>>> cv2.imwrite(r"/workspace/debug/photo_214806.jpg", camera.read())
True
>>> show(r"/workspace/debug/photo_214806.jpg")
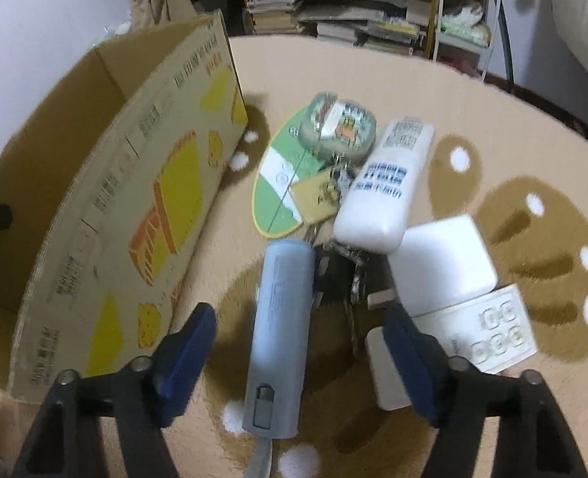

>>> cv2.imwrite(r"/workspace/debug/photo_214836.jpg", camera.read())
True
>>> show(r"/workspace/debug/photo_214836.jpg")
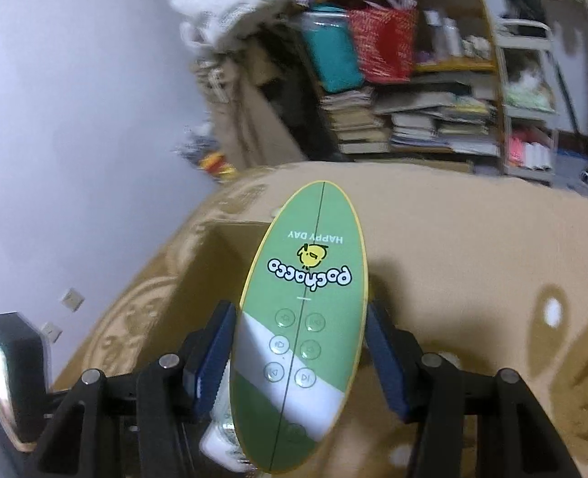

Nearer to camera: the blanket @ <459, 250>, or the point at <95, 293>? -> blanket @ <459, 250>
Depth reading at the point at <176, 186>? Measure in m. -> 1.240
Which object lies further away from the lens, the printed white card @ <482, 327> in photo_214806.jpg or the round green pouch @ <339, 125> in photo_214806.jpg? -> round green pouch
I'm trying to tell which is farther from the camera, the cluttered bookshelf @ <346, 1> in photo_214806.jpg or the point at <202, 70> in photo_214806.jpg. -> cluttered bookshelf @ <346, 1> in photo_214806.jpg
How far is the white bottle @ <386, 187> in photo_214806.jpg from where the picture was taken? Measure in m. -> 0.157
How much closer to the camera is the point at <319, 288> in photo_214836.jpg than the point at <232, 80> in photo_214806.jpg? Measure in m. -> 0.065
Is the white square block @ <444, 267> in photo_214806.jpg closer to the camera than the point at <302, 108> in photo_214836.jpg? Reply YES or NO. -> YES
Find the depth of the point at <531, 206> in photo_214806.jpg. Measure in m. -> 0.170
